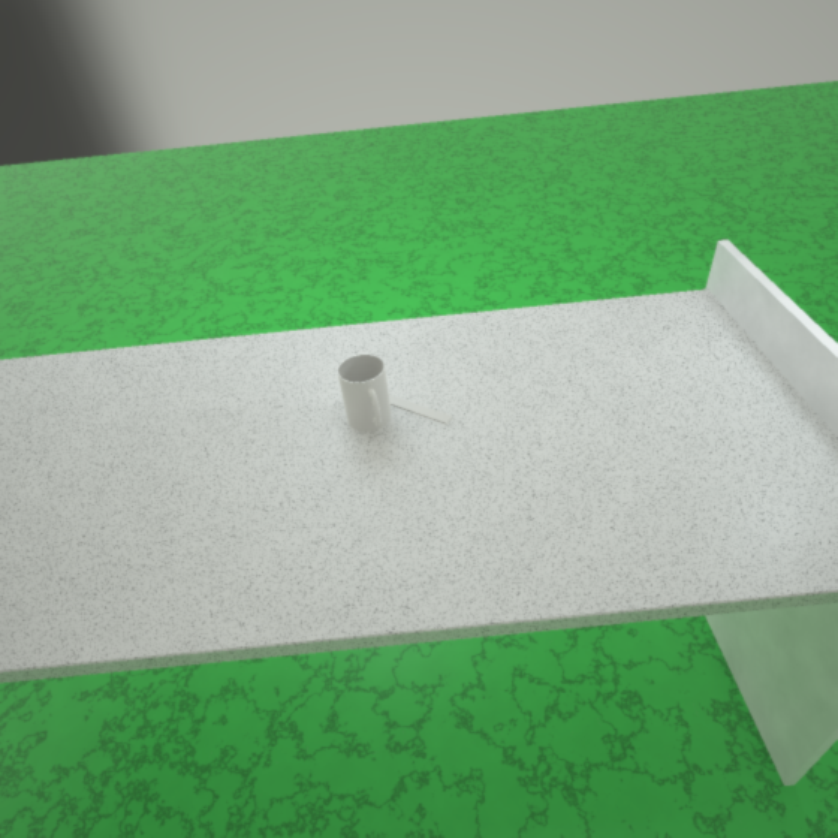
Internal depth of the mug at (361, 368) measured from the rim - 10.4 centimetres
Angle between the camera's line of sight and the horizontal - 41°
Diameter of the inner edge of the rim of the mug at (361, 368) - 7.7 centimetres
